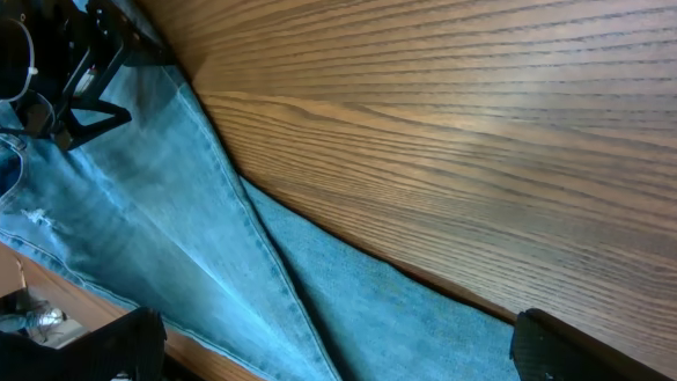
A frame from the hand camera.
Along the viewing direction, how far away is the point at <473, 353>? Approximately 28.0 centimetres
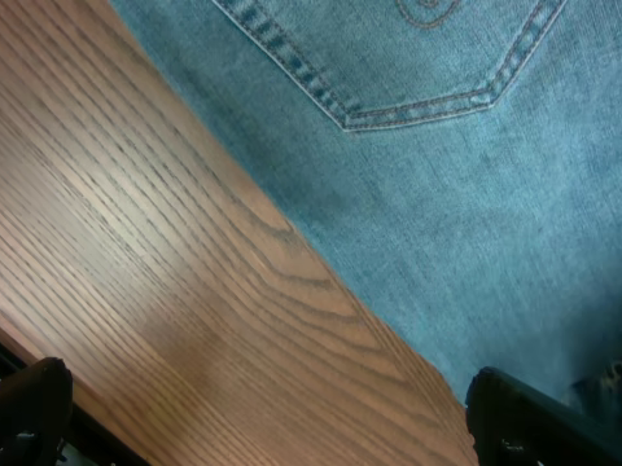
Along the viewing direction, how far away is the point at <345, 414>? Approximately 29.1 centimetres
